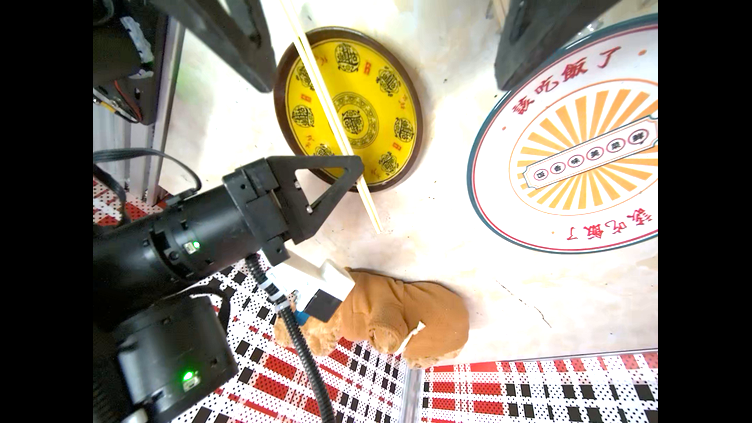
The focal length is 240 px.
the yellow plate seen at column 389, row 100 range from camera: 223 millimetres
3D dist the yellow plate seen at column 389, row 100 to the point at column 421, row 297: 261 millimetres
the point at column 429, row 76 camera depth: 205 millimetres
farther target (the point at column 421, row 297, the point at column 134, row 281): the point at column 421, row 297
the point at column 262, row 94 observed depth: 262 millimetres
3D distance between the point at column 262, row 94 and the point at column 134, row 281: 193 millimetres
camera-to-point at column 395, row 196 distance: 298 millimetres
